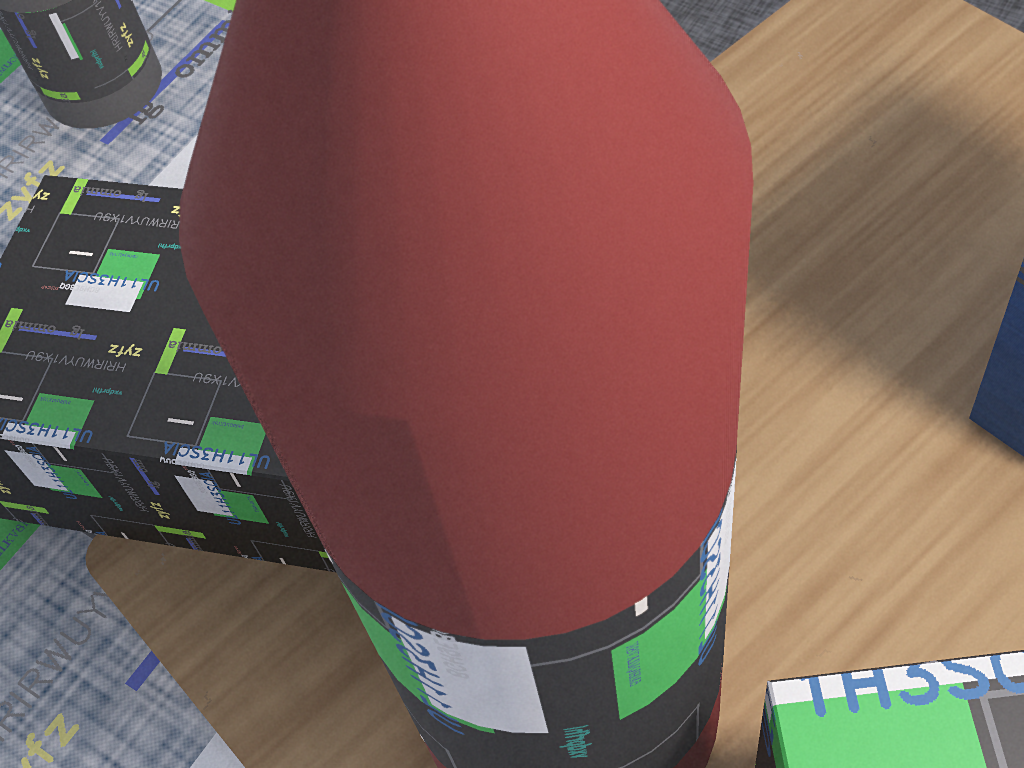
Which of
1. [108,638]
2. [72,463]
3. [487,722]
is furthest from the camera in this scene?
[108,638]

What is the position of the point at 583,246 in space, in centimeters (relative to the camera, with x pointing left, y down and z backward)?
(-0.9, -1.8, -17.1)

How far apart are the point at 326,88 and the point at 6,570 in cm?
33.4

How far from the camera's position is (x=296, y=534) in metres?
0.407

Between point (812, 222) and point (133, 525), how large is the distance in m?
0.261

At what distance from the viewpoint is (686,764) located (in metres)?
0.352

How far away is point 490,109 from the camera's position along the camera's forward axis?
0.159m

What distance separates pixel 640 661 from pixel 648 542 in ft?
0.164

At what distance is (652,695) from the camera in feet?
0.946

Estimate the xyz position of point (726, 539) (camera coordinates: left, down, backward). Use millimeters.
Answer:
(-44, 32, -274)

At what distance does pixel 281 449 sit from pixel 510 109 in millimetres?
79

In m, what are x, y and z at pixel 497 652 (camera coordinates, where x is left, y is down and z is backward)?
(0.003, 0.050, -0.249)

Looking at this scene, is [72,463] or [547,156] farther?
[72,463]

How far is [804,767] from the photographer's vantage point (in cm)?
28.8

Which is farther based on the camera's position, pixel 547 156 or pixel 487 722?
pixel 487 722

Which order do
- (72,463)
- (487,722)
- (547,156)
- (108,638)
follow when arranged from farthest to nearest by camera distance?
(108,638), (72,463), (487,722), (547,156)

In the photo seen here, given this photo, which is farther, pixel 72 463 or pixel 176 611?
pixel 176 611

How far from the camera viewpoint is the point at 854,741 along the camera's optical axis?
28.9 cm

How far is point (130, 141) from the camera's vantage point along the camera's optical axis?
54.8 cm

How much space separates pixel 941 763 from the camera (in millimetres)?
285

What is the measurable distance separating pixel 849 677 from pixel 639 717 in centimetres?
4.8

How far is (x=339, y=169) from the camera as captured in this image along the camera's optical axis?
0.538 ft

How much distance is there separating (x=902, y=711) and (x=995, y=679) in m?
0.022
